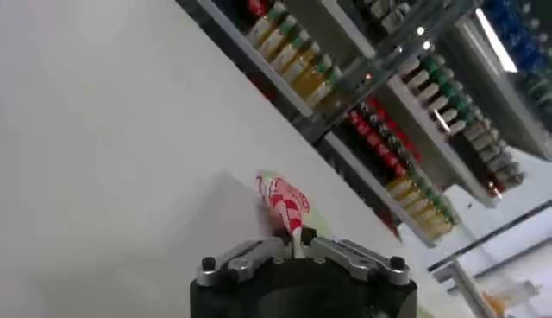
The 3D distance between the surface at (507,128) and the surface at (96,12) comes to 188.0 centimetres.
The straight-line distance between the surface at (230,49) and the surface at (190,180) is 131.4 centimetres.
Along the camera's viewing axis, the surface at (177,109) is 28.4 centimetres out.
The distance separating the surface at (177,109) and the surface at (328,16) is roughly 132.0 centimetres.
